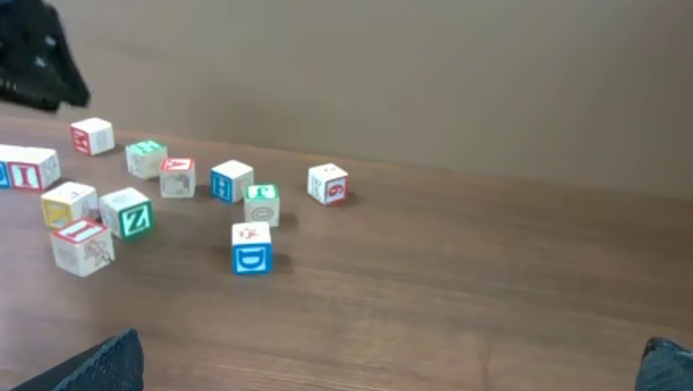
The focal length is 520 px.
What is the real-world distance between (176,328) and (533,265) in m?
0.294

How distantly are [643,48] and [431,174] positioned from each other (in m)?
0.270

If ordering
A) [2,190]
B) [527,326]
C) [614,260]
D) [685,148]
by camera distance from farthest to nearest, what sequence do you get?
[685,148]
[2,190]
[614,260]
[527,326]

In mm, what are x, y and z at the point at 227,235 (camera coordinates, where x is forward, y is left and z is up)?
(463, 103, -34)

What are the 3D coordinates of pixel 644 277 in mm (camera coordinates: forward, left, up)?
(436, -265, -73)

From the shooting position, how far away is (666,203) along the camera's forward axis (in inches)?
22.32

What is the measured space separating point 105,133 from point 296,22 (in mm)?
242

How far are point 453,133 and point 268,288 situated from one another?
1.014ft

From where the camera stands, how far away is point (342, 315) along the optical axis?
37.7 cm

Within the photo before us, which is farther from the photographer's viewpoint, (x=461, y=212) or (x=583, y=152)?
(x=583, y=152)

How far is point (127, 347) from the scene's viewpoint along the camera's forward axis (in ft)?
0.311

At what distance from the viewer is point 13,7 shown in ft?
1.118

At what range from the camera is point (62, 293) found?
15.21 inches

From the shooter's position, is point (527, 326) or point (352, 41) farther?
point (352, 41)

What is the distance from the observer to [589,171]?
1.960 ft

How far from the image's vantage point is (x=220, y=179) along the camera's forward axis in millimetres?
506

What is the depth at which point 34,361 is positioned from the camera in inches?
13.01

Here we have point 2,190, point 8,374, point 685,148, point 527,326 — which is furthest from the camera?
point 685,148

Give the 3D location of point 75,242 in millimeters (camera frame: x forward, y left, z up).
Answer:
(390, 195, -34)

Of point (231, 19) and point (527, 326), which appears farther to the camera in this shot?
point (231, 19)

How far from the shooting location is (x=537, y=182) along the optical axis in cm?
59.8

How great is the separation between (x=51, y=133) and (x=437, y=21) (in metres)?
0.465

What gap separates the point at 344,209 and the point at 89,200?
22.4 cm
